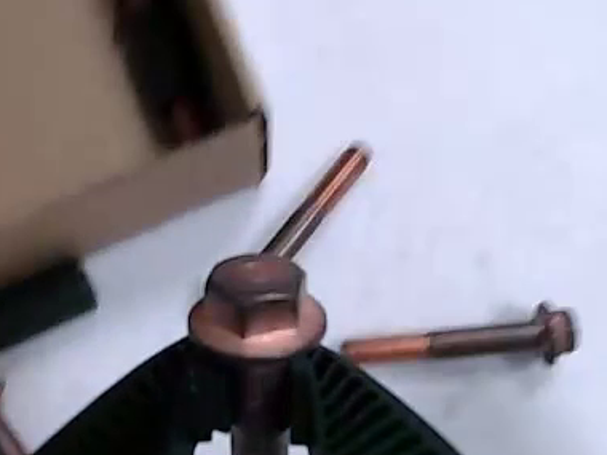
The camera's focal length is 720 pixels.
Input: is the camera less than 11 centimeters away from pixel (26,237)
Output: nope
Input: What's the distance to pixel (492,284) from the camera position (cm)?
Output: 25.5 centimeters from the camera.
Input: the depth at pixel (234,294) (cm)?
Output: Around 11.4 centimeters.
Input: Determine the distance from pixel (380,179) to pixel (492,284). Answer in cm.
Output: 5.5 centimeters
